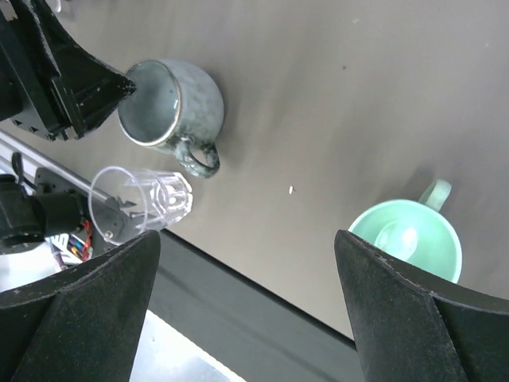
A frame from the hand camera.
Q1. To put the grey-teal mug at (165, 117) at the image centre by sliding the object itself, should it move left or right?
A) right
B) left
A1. A) right

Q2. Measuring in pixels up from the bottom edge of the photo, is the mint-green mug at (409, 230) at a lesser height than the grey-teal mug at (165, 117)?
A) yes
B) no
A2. A) yes

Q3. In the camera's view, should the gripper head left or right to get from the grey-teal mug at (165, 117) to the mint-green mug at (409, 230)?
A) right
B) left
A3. A) right

